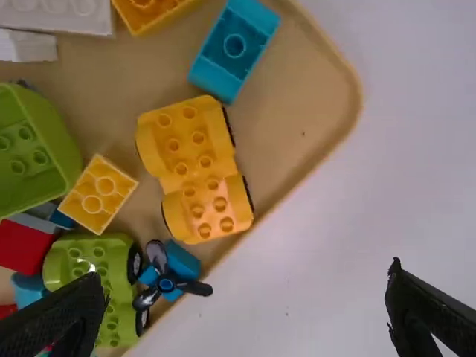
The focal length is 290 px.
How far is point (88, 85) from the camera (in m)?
0.19
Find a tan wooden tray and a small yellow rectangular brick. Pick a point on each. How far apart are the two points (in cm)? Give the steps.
Tan wooden tray: pixel (356, 97), depth ≈ 20.3 cm
Small yellow rectangular brick: pixel (99, 195), depth ≈ 19.2 cm
Difference in the image plane ≈ 18.8 cm
Depth difference = 20.3 - 19.2 = 1.1 cm
Distance = √(difference in the image plane² + depth difference²) = √(18.8² + 1.1²) = 18.8 cm
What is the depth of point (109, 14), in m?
0.17
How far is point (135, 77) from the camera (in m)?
0.19
